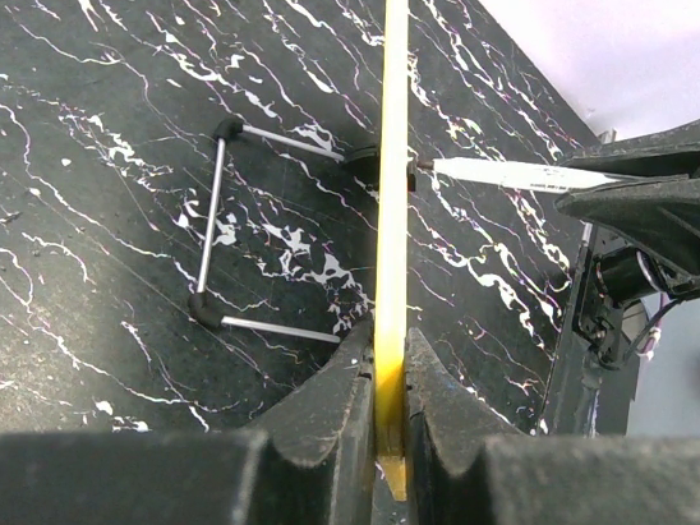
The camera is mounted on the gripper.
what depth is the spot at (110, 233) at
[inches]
13 inches
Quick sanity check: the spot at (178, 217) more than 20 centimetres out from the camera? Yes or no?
yes
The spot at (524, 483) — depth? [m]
0.03 metres
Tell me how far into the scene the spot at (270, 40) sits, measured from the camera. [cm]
47 centimetres
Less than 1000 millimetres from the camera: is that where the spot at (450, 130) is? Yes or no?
yes
